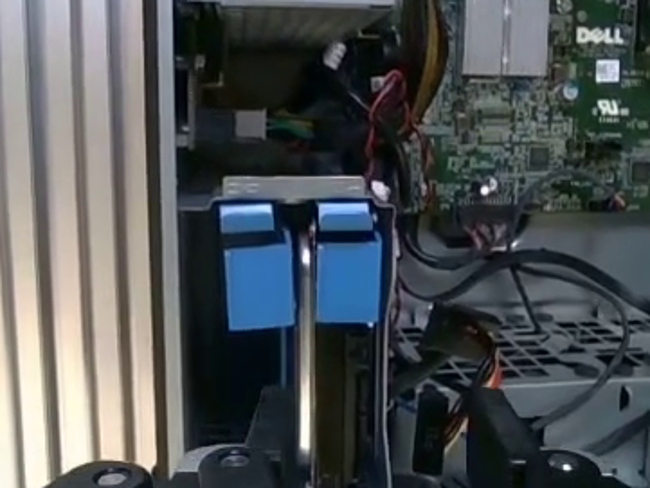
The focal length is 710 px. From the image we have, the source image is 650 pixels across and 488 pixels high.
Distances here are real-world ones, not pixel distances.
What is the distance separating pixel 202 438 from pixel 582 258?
23.0 centimetres

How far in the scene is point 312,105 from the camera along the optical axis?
35.3 cm

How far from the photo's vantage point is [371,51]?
1.115 ft

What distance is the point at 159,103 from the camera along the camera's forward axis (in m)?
0.20

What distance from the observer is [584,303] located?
40.4cm

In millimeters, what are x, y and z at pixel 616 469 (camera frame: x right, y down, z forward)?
(129, 100, 317)

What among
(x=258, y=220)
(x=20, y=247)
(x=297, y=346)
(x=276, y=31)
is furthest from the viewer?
(x=20, y=247)

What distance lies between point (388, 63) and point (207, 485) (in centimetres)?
24.2

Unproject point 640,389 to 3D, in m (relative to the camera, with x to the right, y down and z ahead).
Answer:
(0.138, 0.064, 0.313)

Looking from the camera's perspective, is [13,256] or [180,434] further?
[13,256]

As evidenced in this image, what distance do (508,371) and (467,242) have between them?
7.9 cm

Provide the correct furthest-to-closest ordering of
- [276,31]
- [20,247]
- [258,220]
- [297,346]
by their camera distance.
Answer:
[20,247] > [276,31] > [297,346] > [258,220]

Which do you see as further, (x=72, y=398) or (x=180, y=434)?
(x=72, y=398)

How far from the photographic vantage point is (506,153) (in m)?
0.37

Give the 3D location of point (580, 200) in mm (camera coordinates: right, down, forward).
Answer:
(137, -23, 380)

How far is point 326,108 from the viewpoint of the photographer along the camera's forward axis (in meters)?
0.34

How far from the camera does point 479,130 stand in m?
0.36

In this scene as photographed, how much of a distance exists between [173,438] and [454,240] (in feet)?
0.67

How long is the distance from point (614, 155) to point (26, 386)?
338 millimetres

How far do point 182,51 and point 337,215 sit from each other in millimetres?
73

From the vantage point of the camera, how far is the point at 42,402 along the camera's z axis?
386 mm

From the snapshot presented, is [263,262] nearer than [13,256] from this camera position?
Yes

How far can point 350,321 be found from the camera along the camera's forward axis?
0.758 ft
